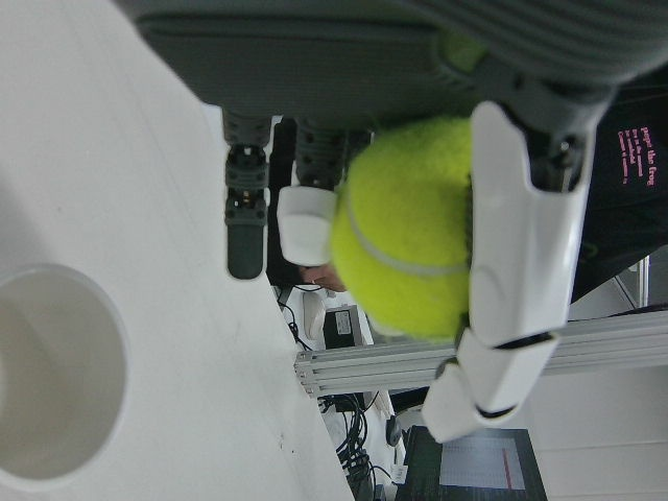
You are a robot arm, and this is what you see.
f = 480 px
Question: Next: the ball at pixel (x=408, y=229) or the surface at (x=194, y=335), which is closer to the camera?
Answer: the ball at pixel (x=408, y=229)

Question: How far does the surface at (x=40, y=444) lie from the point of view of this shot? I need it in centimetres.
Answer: 23.8 centimeters

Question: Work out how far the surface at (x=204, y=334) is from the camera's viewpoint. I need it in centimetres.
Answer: 48.6 centimeters

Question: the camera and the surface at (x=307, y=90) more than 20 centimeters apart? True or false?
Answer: false

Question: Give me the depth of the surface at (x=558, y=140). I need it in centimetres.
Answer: 7.4 centimeters

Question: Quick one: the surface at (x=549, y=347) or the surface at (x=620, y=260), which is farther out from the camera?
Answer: the surface at (x=620, y=260)

